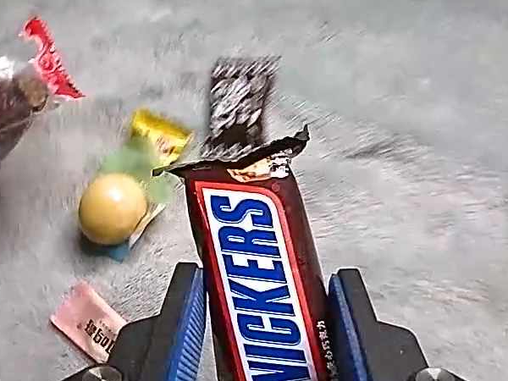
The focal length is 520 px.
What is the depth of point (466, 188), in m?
0.191
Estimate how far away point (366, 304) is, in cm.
10.4
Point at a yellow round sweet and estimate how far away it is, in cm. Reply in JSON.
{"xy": [114, 200], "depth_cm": 19.4}
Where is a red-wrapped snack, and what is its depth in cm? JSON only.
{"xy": [251, 230], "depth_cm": 11.8}
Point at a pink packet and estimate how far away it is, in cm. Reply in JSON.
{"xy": [86, 318], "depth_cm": 19.0}
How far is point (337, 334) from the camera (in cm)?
10.5
